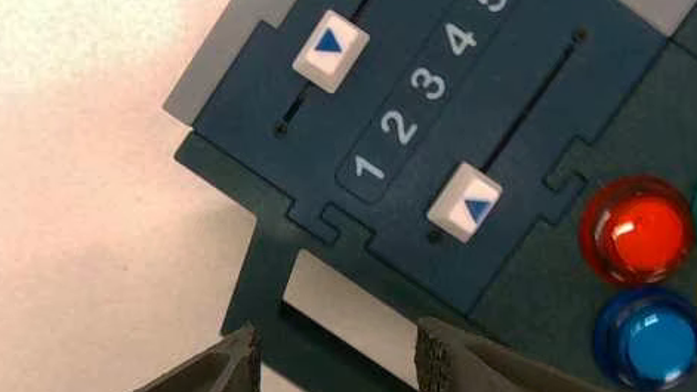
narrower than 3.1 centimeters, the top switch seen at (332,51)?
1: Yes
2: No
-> 1
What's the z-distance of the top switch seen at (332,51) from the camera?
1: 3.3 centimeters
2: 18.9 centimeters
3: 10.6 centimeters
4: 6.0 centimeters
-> 2
